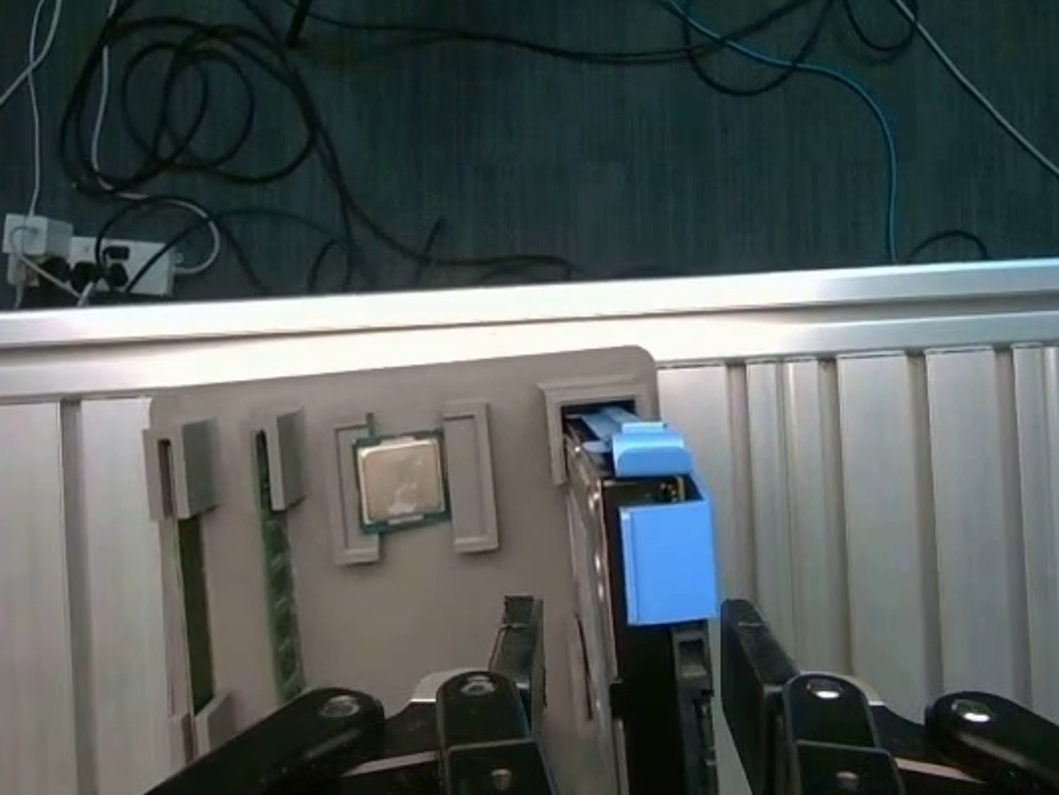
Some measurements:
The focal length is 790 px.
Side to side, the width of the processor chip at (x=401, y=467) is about 32 mm.
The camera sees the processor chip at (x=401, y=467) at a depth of 311 mm.
